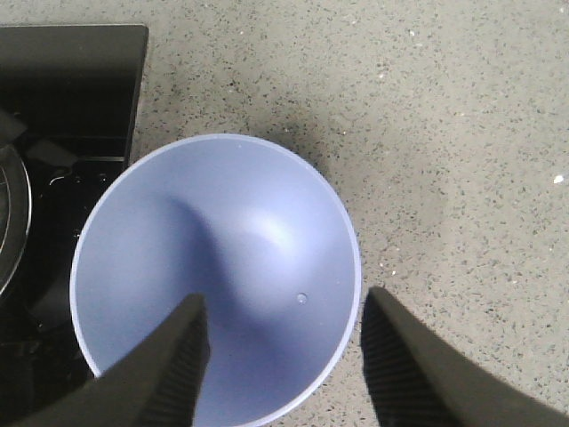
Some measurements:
How much further along its pointing direction must the tool tip go to reach the level of the light blue bowl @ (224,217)? Tell me briefly.

Something like 6.5 inches.

Does the end effector need a leftward or rightward shift to align with the light blue bowl? Answer in a sentence.

That's left.

